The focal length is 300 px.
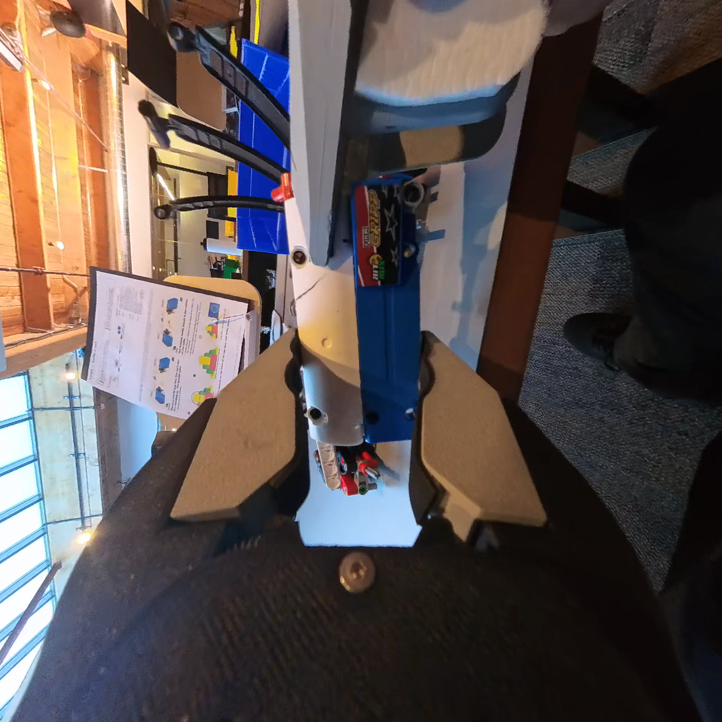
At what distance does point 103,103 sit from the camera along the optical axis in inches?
189.12

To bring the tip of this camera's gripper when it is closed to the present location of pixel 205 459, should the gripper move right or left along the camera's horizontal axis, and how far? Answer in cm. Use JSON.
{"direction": "left", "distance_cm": 3.7}

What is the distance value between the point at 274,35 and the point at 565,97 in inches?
18.60

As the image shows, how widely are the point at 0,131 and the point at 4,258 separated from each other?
156.3 centimetres

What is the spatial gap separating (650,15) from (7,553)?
8642 millimetres

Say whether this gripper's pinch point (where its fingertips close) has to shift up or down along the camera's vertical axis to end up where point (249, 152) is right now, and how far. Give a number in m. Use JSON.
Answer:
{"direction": "up", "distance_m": 0.104}

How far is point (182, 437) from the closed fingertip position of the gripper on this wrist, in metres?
0.094

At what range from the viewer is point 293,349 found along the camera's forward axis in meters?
0.116

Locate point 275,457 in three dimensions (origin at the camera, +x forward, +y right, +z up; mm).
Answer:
(74, -21, -23)

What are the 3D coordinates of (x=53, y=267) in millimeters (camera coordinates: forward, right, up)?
(4733, -4809, 1460)

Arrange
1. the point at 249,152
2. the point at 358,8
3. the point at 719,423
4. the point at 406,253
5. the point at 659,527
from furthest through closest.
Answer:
the point at 659,527
the point at 719,423
the point at 249,152
the point at 406,253
the point at 358,8

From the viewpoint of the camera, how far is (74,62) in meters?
4.653

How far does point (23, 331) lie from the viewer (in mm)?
4305

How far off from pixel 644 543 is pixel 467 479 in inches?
33.83

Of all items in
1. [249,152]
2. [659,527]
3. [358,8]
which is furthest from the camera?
[659,527]

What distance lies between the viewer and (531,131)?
124 mm

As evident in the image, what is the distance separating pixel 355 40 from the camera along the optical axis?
0.238 feet

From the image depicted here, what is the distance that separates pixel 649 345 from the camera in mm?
422

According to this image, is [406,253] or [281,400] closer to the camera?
[281,400]

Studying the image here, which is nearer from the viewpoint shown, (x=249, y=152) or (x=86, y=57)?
(x=249, y=152)

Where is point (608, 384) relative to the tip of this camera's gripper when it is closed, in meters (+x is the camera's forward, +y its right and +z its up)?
(0.535, 0.562, -0.067)

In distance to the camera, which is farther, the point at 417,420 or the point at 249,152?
the point at 249,152

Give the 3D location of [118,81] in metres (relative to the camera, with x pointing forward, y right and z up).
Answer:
(4.878, -3.903, 4.508)

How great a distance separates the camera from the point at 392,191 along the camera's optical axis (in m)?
0.102

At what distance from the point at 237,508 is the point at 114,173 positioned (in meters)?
7.076

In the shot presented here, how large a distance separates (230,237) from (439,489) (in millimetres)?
4301

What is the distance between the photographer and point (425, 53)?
7.5 centimetres
